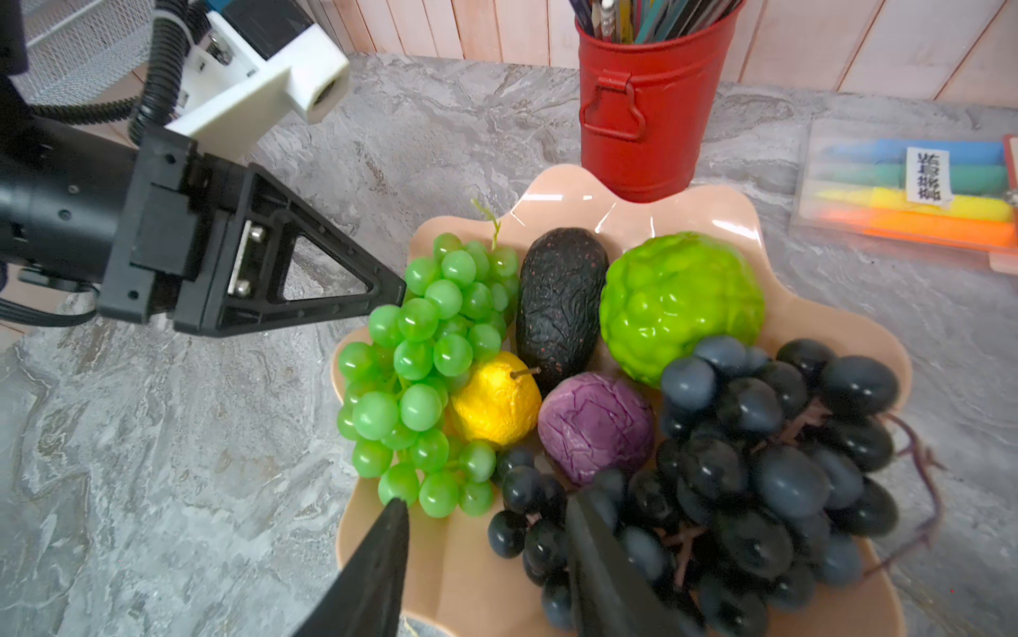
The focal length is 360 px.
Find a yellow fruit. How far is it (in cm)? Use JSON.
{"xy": [496, 405], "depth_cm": 17.6}
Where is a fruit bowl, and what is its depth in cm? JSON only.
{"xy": [468, 591], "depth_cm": 15.4}
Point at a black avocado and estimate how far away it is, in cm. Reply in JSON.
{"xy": [563, 270], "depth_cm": 19.9}
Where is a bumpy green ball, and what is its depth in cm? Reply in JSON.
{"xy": [680, 293], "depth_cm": 14.6}
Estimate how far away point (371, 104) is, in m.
0.49
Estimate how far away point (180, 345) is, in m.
0.34
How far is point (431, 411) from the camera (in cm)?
15.6
